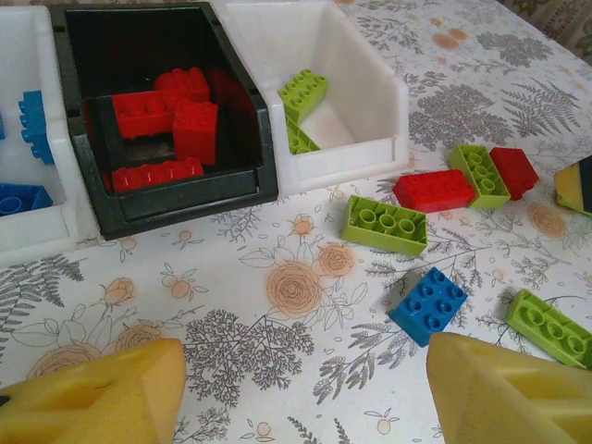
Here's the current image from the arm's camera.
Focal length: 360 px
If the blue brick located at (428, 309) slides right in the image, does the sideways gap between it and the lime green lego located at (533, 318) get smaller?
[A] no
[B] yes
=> B
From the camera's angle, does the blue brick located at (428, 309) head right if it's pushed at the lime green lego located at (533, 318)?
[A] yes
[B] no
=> A
